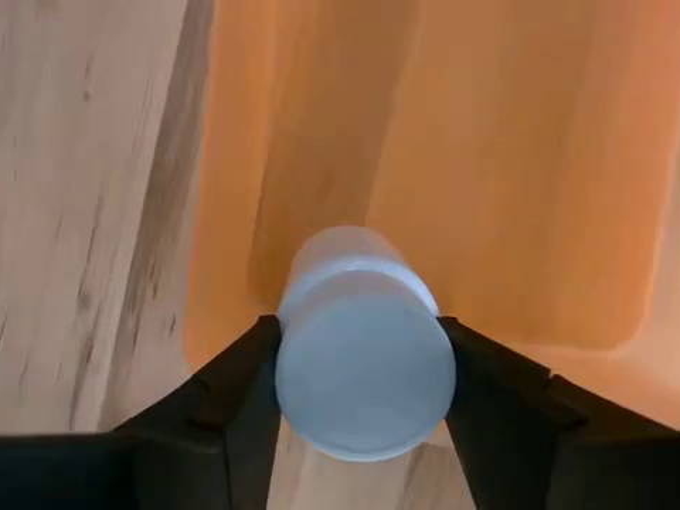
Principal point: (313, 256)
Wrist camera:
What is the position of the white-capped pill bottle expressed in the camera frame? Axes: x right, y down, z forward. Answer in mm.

8, 20, 86

